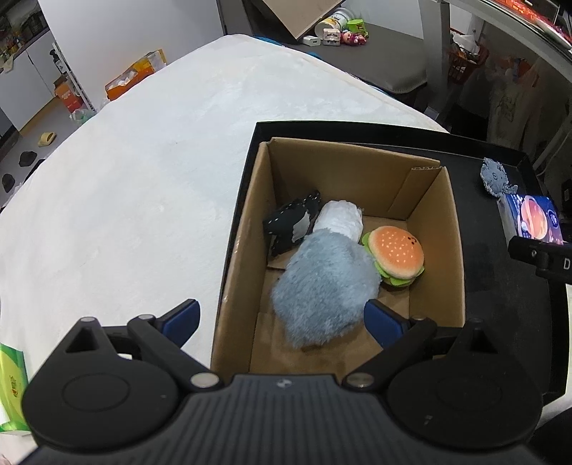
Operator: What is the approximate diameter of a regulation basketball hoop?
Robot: About 46 centimetres (18 inches)
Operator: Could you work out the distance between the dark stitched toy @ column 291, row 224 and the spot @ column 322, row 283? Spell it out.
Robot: Six centimetres.
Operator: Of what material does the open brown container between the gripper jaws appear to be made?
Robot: Cardboard
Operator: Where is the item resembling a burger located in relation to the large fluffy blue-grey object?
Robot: The burger-like item is next to the large fluffy blue-grey object, inside the same open container.
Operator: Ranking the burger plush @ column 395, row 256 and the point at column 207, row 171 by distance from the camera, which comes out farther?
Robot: The point at column 207, row 171.
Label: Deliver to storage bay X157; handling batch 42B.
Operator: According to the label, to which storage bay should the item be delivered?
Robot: Storage bay X157
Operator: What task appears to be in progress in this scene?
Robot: Packing or unpacking soft items
